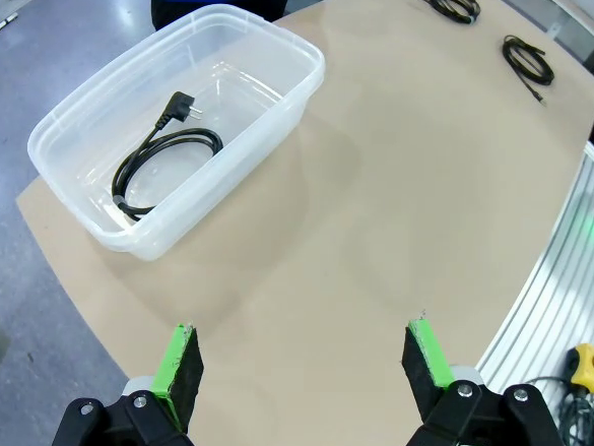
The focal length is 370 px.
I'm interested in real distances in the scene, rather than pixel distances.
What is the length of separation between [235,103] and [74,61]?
1.880m

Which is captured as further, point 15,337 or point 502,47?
point 15,337

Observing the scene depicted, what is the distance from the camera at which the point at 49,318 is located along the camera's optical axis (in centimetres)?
117.0

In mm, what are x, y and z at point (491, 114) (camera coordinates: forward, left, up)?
(572, -344, 195)

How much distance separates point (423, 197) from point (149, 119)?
0.394 metres

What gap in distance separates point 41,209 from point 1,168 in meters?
1.536

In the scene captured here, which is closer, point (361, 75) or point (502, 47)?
point (361, 75)

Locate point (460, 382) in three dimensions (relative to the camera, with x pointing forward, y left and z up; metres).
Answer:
(0.095, -0.049, -0.047)

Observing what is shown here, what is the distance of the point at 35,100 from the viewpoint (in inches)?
63.05

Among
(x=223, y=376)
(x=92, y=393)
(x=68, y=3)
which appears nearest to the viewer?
(x=223, y=376)

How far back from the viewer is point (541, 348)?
21.85 inches

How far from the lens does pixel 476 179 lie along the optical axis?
0.507 m

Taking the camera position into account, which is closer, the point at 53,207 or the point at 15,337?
the point at 53,207

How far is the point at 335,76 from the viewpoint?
55.8 cm

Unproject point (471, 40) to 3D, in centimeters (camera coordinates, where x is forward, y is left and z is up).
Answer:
(66.5, -37.3, 39.7)

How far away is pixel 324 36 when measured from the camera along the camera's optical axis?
0.601 metres

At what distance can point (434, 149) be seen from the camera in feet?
1.701

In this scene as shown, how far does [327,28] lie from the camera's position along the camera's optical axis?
2.005ft

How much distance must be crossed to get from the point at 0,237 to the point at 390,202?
1.667 m

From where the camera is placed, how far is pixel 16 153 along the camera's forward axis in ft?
4.772

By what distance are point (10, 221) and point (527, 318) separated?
188.4 centimetres

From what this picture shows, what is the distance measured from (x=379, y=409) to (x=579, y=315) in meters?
0.548

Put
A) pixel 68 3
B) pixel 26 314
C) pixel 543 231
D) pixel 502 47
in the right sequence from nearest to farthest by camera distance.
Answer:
pixel 543 231
pixel 502 47
pixel 26 314
pixel 68 3
